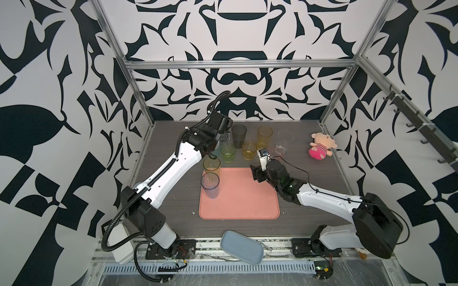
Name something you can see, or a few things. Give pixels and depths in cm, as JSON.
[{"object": "tall dark grey glass", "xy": [240, 130], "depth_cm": 101.5}, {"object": "short yellow glass", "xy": [248, 148], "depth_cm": 104.6}, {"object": "short green glass", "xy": [228, 152], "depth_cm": 106.1}, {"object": "tall amber glass", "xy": [264, 132], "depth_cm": 100.2}, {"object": "tall clear glass", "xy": [284, 136], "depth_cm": 98.1}]
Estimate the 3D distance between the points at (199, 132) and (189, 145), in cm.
5.3
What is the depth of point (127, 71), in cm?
97.1
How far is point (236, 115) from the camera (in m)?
1.263
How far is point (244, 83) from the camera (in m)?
1.082
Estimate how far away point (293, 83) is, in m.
1.072
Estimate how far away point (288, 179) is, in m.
0.675
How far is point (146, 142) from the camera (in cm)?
119.6
